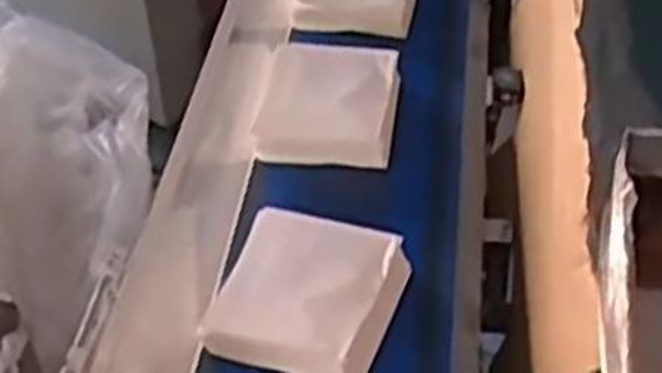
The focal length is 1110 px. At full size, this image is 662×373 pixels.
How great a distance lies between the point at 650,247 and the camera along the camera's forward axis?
24.21 inches

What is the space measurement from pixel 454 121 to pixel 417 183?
0.095 m

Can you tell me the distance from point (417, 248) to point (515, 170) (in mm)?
138

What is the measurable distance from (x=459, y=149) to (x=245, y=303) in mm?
245

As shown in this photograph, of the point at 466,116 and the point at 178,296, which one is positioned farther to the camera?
the point at 466,116

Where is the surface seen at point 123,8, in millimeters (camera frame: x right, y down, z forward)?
(-359, -309, 1912)

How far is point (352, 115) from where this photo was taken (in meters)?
0.734

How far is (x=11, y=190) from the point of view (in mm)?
1018

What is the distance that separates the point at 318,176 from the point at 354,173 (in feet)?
0.079

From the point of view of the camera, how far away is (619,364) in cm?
52.4

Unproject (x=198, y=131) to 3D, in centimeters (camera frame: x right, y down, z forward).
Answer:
(-8.0, -3.3, 66.5)

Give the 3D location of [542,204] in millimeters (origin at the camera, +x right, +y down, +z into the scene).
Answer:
(134, 11, 697)

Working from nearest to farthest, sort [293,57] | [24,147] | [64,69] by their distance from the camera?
[293,57] < [24,147] < [64,69]

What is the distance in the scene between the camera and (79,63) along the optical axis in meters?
1.135

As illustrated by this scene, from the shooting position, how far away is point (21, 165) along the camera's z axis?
3.354 feet

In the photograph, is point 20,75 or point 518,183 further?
point 20,75

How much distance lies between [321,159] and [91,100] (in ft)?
1.498

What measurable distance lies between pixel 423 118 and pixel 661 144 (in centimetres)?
21.9

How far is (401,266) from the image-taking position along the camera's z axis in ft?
2.158

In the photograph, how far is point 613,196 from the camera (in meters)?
0.609

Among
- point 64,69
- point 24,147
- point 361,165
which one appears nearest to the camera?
point 361,165

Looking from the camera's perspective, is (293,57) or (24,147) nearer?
(293,57)

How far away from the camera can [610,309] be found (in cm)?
56.1
